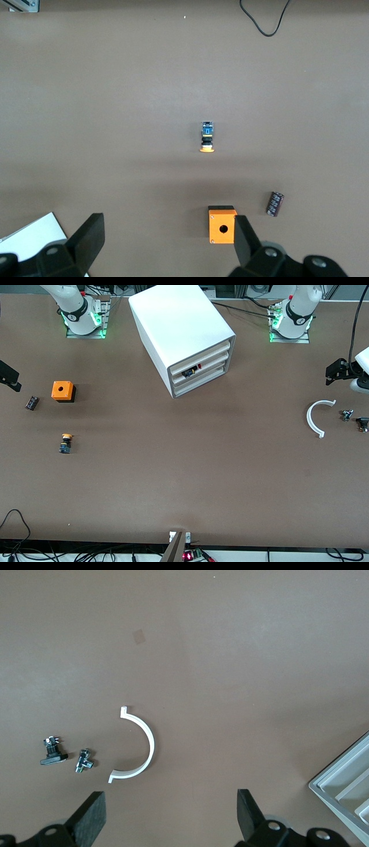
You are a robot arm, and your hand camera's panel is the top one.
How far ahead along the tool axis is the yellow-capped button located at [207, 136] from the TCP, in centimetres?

42.5cm

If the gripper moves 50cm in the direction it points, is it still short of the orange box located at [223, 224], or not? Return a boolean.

false

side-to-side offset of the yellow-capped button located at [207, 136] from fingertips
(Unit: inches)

2.8in right

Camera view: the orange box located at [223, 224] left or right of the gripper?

right

